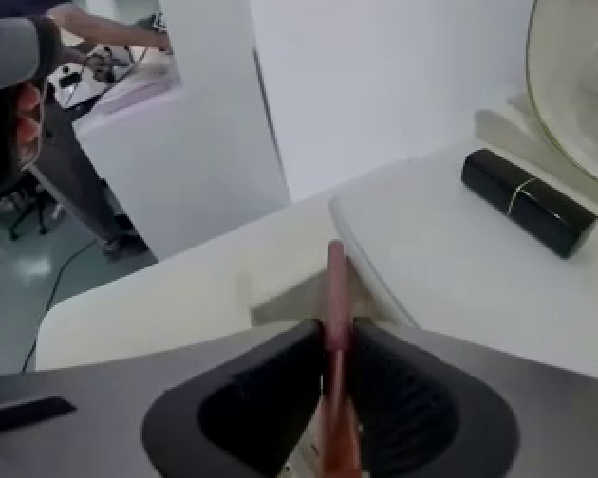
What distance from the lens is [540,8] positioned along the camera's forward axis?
0.086 m

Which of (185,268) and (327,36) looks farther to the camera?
(327,36)

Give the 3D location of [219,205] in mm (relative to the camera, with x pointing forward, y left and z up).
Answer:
(1145, 322, 127)

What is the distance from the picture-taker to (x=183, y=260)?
0.953 feet

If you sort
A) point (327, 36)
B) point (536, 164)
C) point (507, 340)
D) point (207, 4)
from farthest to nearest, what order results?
point (207, 4)
point (327, 36)
point (536, 164)
point (507, 340)

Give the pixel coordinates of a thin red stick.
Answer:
(335,395)

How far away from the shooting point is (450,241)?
128 mm

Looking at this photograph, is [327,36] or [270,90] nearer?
[327,36]

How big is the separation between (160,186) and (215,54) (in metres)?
0.506

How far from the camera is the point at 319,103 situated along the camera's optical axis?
53.8cm

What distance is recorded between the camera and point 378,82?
1.095ft

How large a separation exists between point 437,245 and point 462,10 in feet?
0.700

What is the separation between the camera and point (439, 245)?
12.8 cm

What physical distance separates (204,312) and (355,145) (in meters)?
0.368

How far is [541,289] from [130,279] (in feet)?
1.090

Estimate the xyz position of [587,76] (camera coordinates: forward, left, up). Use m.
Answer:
(0.085, -0.144, 0.074)

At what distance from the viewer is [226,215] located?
3.896ft

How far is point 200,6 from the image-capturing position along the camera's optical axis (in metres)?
0.660
